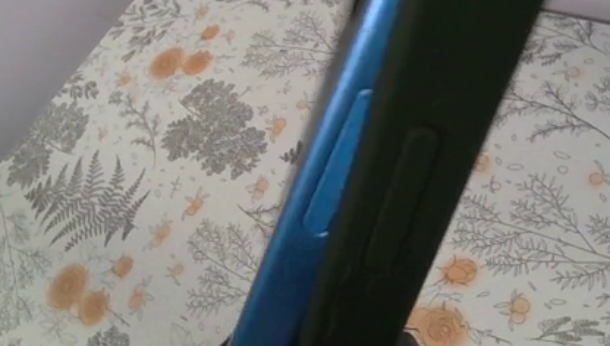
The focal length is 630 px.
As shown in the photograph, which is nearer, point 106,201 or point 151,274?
point 151,274

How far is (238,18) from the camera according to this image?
63.9 cm

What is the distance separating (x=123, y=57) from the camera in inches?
27.20

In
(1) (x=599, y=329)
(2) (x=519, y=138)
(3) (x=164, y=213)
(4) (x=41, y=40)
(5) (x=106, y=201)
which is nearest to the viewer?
(1) (x=599, y=329)

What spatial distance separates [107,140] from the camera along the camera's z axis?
24.87 inches

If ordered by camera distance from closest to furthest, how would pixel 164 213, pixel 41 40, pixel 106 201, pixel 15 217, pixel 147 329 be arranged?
pixel 147 329, pixel 164 213, pixel 106 201, pixel 15 217, pixel 41 40

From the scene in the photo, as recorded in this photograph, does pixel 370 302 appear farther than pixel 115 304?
No

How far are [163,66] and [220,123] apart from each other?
0.405 feet

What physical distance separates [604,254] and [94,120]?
499mm

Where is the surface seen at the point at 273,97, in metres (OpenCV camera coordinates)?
(-0.027, -0.067, 0.562)

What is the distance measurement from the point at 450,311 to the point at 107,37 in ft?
1.682

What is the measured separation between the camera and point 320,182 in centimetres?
6.6

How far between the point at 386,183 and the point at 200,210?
1.585ft

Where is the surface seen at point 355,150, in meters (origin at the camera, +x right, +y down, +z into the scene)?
(0.005, -0.002, 0.062)

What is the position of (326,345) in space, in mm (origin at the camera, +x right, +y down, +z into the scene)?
(3, 20, 72)

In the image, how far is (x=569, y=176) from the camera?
406mm

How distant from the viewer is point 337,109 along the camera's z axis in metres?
0.062

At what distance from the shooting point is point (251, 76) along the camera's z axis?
1.927 feet

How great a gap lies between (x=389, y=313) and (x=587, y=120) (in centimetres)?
39.8

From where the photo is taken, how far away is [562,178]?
0.408m

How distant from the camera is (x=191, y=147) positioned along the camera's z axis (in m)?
0.575

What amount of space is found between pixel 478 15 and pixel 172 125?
0.568 metres

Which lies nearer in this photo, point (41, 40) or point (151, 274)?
point (151, 274)
